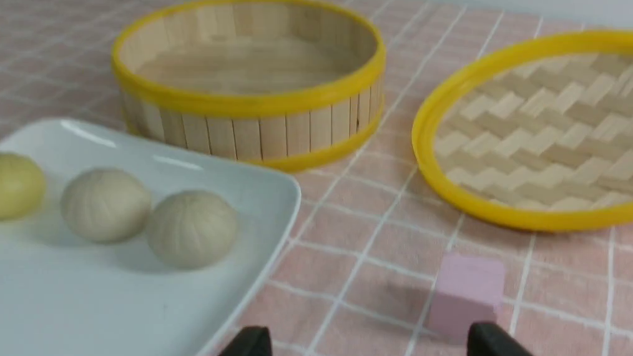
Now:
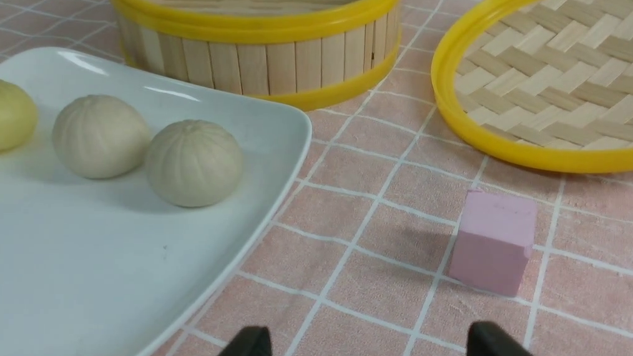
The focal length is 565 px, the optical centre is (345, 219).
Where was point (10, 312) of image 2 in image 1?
out of view
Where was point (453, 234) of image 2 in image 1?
[431, 289]
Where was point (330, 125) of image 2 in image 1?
[319, 186]
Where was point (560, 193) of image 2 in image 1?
[531, 248]
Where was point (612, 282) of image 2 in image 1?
[577, 333]
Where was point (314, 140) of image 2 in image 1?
[304, 201]
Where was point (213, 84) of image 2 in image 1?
[210, 151]
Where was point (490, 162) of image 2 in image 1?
[467, 220]
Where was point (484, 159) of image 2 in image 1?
[461, 217]
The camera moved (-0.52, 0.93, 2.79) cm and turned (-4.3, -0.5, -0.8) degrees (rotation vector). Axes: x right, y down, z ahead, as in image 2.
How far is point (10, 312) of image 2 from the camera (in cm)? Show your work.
In image 1: out of view, so can't triangulate
Estimated depth ~ 26.5 cm
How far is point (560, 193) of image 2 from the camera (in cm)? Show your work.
In image 1: (531, 248)
Lens distortion: small
Without the rotation = (531, 248) rotated by (4.3, 0.5, 0.8) degrees = (536, 208)
Shift in x = 536 - 560 = -24 px
Pixels from centre = 536 - 345 = 191 px
Depth = (focal length * move right - pixels from centre * move ahead) / shift = (565 * (-0.52) - 191 * 2.79) / (-24) = (-293.8 - 532.89) / (-24) = -826.69 / (-24) = 34.4 cm
